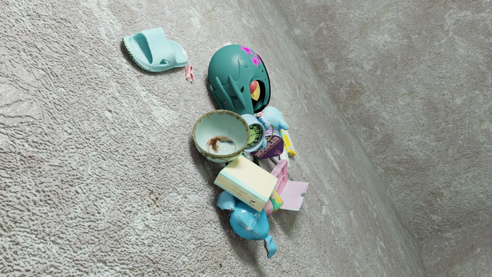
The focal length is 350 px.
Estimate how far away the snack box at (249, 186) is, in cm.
97.6
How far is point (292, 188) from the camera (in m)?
1.18
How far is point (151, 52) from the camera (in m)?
0.98
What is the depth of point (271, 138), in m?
1.22
